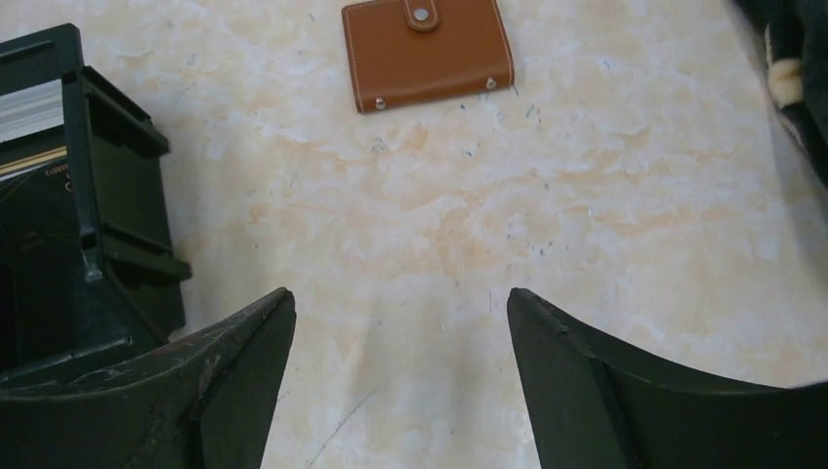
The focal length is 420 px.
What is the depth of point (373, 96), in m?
0.270
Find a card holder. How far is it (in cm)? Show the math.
Position in the image: (430, 53)
Edges: (348, 60), (505, 32)
Span in the image = sqrt((505 - 348)**2 + (60 - 32)**2) = 159 px
True span ~ 10.4 cm
Depth = focal length * true span / span in the image = 420 * 10.4 / 159 = 27.5 cm
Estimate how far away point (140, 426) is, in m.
0.064
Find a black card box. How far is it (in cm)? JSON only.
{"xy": [93, 273], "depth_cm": 18.0}
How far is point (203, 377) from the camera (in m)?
0.083
